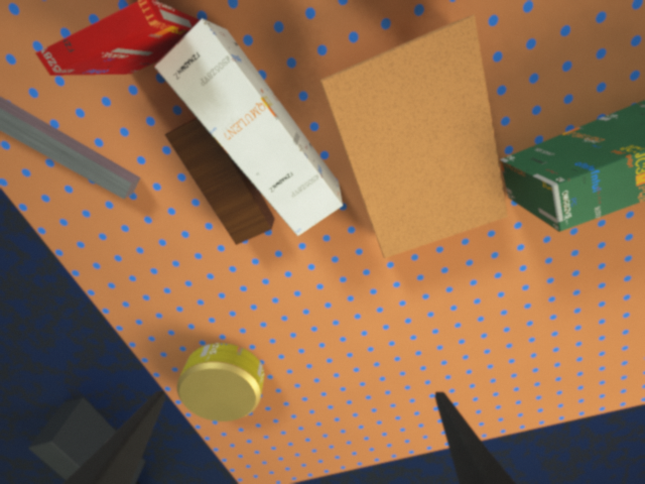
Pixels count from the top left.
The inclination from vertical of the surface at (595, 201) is 90°.
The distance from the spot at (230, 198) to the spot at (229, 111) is 7.5 centimetres.
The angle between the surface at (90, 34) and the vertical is 89°.
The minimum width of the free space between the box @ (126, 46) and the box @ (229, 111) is 0.4 centimetres.
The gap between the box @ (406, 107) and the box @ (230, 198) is 7.7 centimetres.
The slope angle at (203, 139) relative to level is 0°.
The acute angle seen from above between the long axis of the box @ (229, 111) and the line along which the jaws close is 54°.
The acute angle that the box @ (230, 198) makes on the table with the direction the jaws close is 65°.
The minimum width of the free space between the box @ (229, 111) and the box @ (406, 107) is 1.4 centimetres.
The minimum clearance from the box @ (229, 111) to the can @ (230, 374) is 16.7 centimetres.
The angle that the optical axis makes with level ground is 64°.
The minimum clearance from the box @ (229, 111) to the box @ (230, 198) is 0.5 centimetres.
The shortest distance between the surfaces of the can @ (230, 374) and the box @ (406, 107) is 18.2 centimetres.
